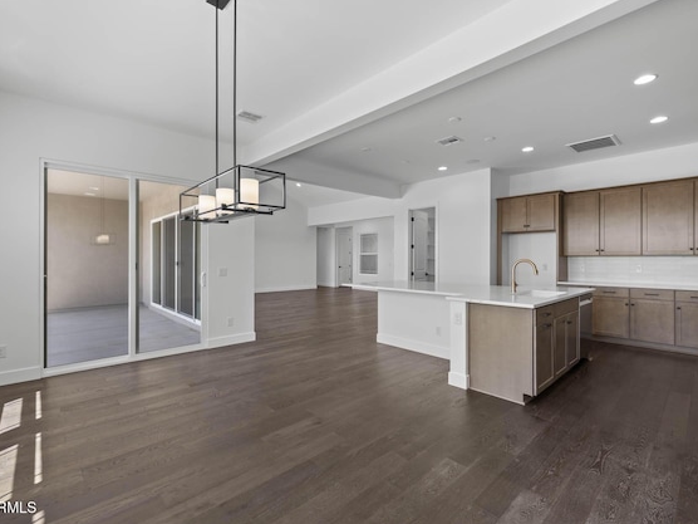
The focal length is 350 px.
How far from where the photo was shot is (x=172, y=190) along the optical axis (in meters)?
4.79

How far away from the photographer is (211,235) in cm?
486

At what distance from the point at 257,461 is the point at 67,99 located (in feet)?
13.3

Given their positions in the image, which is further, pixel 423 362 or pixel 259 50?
pixel 423 362

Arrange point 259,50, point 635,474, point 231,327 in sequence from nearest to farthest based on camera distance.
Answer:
point 635,474 → point 259,50 → point 231,327

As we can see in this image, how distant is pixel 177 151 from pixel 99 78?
1392 mm

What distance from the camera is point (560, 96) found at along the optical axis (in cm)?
336

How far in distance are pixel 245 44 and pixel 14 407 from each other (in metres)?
3.53

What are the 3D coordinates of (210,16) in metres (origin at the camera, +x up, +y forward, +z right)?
(1.68, 2.42, -0.96)

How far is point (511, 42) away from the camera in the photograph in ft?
7.30

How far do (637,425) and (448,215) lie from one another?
4653mm

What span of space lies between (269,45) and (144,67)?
1206 millimetres

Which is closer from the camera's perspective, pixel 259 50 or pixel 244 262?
pixel 259 50

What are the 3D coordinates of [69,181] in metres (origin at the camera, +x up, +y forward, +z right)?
(0.90, 3.93, -3.13)

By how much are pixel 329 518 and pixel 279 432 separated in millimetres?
930

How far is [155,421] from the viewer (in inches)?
106

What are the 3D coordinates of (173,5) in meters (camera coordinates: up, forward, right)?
(1.68, 2.31, -1.15)

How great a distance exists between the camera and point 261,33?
2.58m

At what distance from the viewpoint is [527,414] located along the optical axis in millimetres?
2815

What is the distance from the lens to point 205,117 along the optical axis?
4.11 metres

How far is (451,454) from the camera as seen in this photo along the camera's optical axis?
223 cm

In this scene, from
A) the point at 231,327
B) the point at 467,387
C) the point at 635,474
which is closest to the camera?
the point at 635,474
